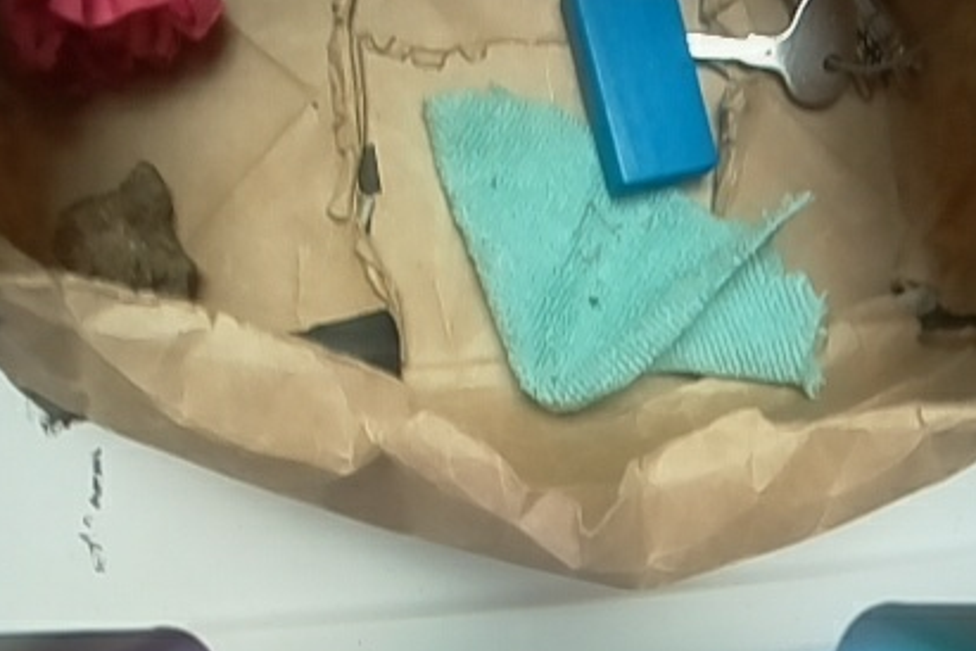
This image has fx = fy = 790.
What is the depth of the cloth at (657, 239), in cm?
22.5
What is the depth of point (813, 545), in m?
0.233
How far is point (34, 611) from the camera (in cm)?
22.6
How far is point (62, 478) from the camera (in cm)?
22.5
